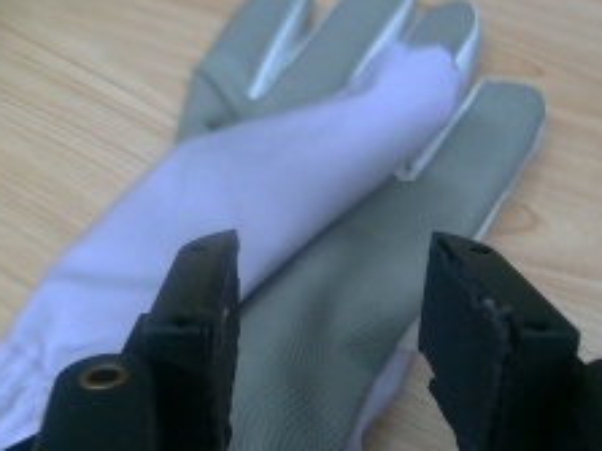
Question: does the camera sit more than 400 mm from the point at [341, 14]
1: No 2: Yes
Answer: 1

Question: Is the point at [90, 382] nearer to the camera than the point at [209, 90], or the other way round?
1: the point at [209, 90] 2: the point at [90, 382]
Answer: 2

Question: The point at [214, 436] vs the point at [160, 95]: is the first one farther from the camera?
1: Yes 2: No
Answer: 2

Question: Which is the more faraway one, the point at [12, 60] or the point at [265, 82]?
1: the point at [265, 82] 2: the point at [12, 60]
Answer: 2

